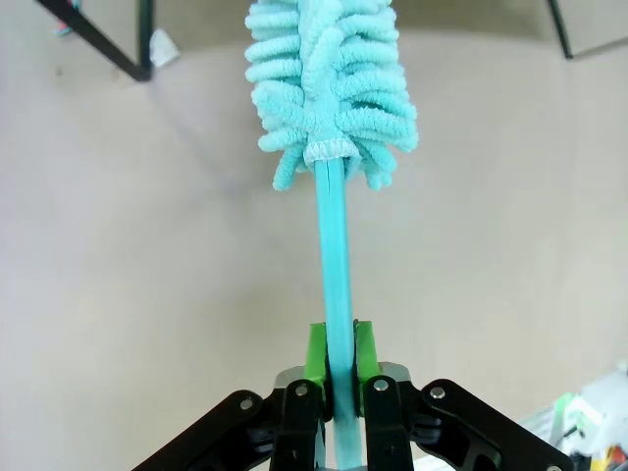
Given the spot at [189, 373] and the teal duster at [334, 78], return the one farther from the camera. the spot at [189, 373]
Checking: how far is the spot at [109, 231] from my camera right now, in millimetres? 243 mm
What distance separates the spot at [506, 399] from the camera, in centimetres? 31.7 cm
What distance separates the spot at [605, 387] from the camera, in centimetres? 45.4 cm
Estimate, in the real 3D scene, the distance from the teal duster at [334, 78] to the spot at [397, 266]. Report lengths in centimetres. 19.2 cm
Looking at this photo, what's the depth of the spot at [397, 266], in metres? 0.276 m
